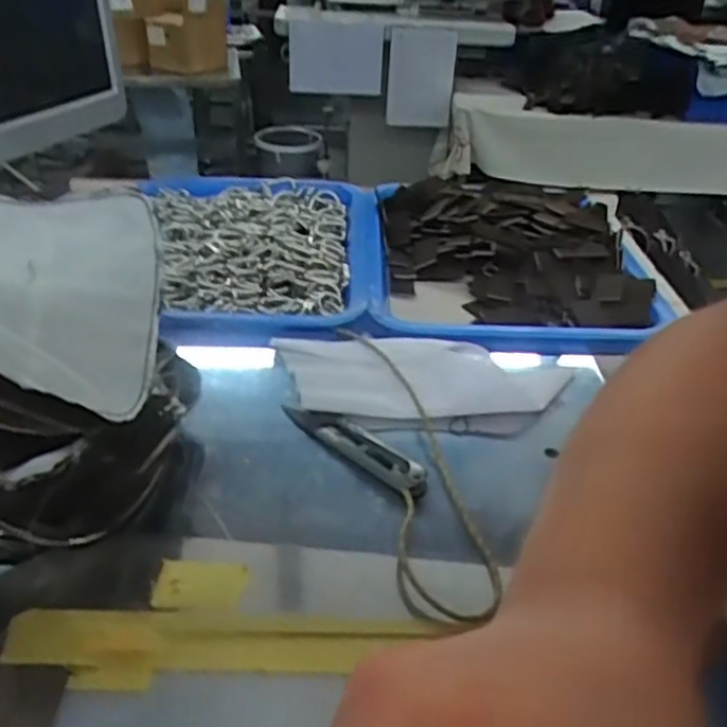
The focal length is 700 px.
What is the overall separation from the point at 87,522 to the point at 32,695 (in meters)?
0.078

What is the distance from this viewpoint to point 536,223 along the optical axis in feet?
2.025

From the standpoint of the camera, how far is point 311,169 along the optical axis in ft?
9.046

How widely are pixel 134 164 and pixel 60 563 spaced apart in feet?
8.860

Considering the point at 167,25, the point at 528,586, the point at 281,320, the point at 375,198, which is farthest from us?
the point at 167,25

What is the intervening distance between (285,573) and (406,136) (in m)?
2.326

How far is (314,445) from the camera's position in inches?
15.60

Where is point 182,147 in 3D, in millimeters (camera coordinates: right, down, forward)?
(-694, -829, 2703)

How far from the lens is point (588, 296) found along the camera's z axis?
54.7cm

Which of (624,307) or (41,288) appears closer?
(41,288)

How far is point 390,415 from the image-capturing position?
410 mm

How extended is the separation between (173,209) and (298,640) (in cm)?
45.3

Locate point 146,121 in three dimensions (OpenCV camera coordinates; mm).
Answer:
(-792, -885, 2572)

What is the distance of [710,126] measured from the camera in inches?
76.61

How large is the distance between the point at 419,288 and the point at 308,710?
376mm

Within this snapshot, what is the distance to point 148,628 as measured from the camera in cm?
29.0

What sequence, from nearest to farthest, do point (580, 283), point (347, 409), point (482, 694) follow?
point (482, 694)
point (347, 409)
point (580, 283)

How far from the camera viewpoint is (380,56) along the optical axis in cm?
217.5

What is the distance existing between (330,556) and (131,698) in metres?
0.100

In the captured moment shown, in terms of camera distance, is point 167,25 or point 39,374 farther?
point 167,25

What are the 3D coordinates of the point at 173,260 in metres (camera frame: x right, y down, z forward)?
(-0.149, -0.081, 0.553)

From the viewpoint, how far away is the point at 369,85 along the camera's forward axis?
2.298 m

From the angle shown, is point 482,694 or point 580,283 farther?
point 580,283
